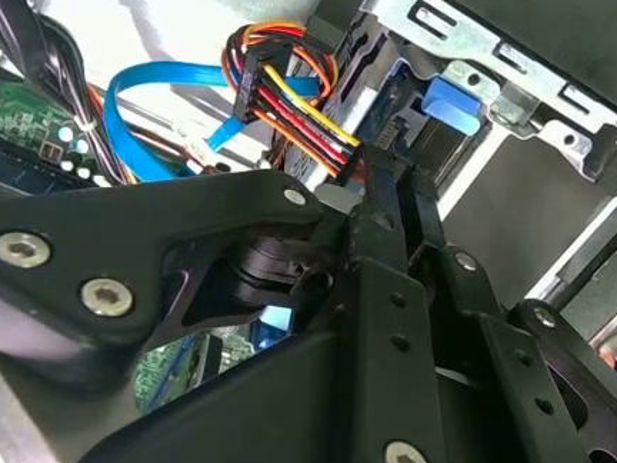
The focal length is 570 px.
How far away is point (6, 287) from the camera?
6.8 centimetres

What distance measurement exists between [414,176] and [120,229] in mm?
89

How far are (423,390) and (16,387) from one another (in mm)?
50

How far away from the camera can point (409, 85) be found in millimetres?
163

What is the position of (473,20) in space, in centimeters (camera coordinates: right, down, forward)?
(4.0, -5.2, 13.5)

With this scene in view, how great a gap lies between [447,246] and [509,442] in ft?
0.203

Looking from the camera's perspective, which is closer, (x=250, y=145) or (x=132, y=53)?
(x=132, y=53)

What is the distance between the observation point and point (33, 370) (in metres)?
0.071

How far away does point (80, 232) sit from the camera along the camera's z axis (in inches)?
3.15

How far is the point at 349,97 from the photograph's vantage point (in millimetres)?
186

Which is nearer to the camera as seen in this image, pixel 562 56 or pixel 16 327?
pixel 16 327

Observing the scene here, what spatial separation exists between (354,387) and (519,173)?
0.207 m

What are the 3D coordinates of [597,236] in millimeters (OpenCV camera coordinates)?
(89, 2, 169)

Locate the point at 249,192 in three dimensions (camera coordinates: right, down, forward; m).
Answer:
(-0.011, -0.007, 0.107)

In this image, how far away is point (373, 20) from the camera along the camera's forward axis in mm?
211

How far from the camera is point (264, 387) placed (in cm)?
7.4

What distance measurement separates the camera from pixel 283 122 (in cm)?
16.3

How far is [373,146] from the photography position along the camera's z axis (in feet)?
0.514

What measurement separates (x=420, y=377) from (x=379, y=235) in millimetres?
45

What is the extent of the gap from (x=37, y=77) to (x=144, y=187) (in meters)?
0.164

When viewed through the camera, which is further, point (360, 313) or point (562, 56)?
point (562, 56)

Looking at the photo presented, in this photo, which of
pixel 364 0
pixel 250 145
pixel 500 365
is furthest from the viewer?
pixel 250 145

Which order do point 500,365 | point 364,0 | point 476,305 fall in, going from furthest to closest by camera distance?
1. point 364,0
2. point 476,305
3. point 500,365
